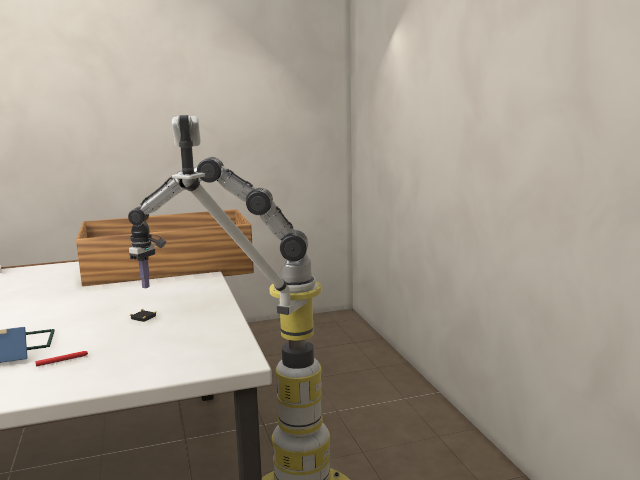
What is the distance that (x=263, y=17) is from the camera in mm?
3607

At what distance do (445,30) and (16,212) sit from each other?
2.57 meters

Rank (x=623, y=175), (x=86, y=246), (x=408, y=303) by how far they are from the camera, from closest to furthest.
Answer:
(x=623, y=175) → (x=86, y=246) → (x=408, y=303)

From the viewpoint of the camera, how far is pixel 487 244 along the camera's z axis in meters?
2.50

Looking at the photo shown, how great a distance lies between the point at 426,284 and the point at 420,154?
668 millimetres

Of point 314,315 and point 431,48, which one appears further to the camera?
point 314,315

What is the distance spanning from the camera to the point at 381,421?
9.184 feet

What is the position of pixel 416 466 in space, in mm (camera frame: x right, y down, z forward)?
(399, 936, 2462)

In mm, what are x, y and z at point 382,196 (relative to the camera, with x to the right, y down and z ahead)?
(370, -258, 3532)

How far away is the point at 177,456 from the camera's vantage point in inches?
101.10

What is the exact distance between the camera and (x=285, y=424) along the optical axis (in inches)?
81.67

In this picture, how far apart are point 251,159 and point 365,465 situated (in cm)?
204.8

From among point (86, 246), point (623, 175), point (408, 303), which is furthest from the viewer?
point (408, 303)

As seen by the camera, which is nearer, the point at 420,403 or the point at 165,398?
the point at 165,398

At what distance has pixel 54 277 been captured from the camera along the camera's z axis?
8.255ft

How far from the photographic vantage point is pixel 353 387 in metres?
3.12

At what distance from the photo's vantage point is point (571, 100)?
1943mm

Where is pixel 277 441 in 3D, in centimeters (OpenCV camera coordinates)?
(-14.9, 70.8, 209.4)

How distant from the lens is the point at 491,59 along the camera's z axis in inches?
92.40

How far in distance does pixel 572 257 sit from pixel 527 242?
244 millimetres

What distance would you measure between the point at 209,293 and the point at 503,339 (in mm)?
1208

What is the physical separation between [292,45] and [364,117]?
633 mm

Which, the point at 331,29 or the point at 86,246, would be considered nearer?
the point at 86,246
